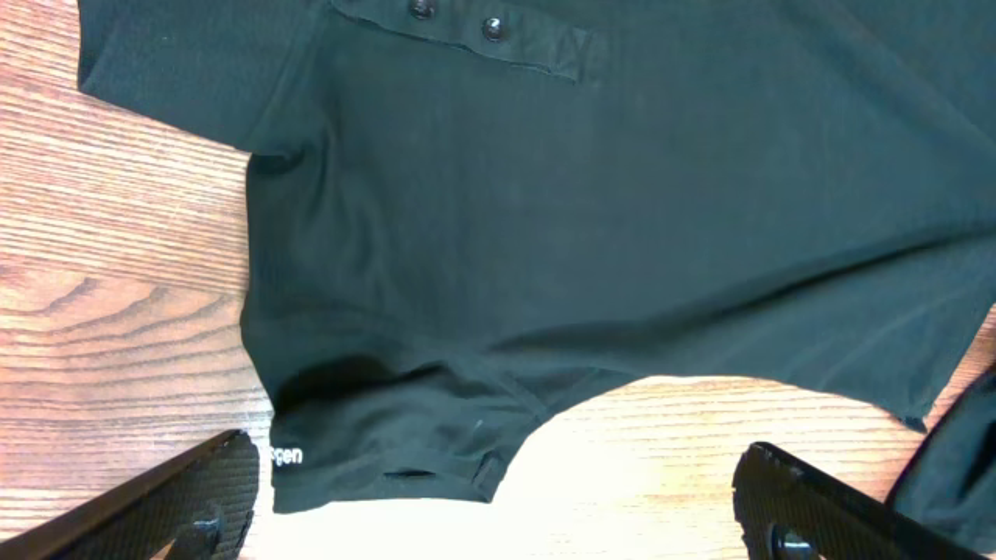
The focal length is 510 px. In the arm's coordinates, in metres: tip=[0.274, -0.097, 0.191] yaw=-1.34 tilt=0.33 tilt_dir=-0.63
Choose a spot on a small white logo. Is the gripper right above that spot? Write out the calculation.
Small white logo: pixel (285, 456)
Where the gripper would land: (408, 258)
Error right in the image: about -0.074 m
Error up in the image: about -0.109 m
Image right, in the arm's axes = (cos(yaw), sin(yaw)) = (cos(-1.34), sin(-1.34)) = (0.229, -0.973)
Image up, in the arm's axes = (-sin(yaw), cos(yaw)) = (0.973, 0.229)
Move = error right * image right + error up * image up = -0.074 * (0.229, -0.973) + (-0.109) * (0.973, 0.229) = (-0.123, 0.047) m
Target = tip + move = (0.274, -0.097) + (-0.123, 0.047) = (0.151, -0.050) m
Distance to move = sqrt((-0.123)^2 + 0.047^2) = 0.132 m
Lined up (within 0.02 m)? 0.132 >= 0.02, so no
